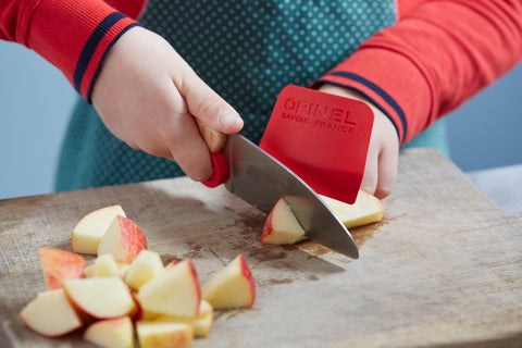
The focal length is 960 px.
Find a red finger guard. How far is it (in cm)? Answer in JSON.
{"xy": [321, 139], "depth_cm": 55.2}
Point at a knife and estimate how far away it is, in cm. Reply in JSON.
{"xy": [272, 187], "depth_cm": 56.7}
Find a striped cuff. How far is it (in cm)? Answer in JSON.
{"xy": [370, 95], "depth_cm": 60.8}
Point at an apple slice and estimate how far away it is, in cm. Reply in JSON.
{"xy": [100, 297], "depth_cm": 47.6}
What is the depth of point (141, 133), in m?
0.59
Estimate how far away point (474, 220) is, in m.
0.59
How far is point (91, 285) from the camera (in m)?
0.48
